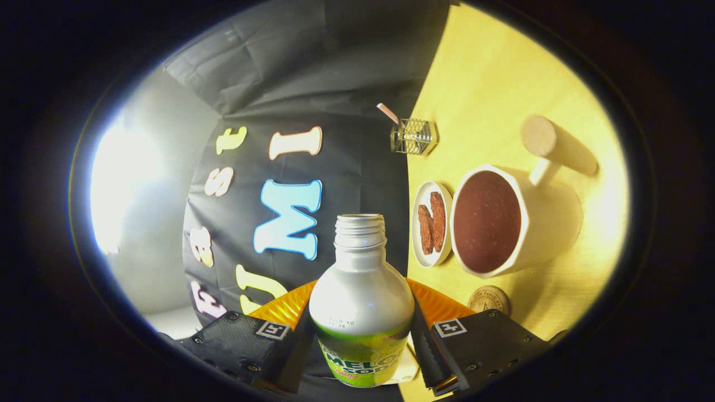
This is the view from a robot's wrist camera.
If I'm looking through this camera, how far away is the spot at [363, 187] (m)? 0.723 m, roughly.
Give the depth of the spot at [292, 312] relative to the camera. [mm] I'd say 87 mm.
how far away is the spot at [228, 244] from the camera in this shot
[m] Approximately 0.687 m.
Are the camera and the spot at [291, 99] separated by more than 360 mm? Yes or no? yes
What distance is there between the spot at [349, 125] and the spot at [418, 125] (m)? About 0.495 m, straight-line.
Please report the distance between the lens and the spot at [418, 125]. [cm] I'd estimate 41.0 cm.
